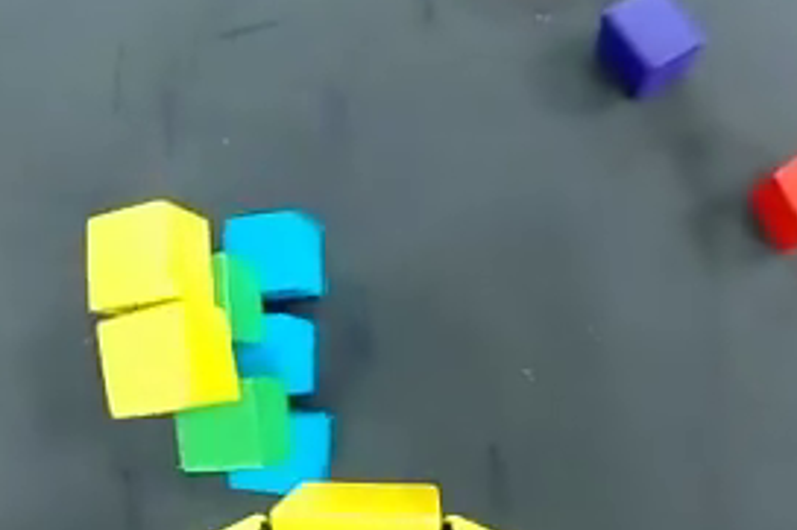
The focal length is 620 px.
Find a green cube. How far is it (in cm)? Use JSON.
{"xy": [250, 431], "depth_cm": 19.3}
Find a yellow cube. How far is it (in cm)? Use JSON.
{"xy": [145, 250], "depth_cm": 17.8}
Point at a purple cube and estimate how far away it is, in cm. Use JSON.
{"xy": [649, 36], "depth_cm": 20.2}
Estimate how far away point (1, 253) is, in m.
0.305
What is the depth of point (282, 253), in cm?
22.9
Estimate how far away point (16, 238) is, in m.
0.303
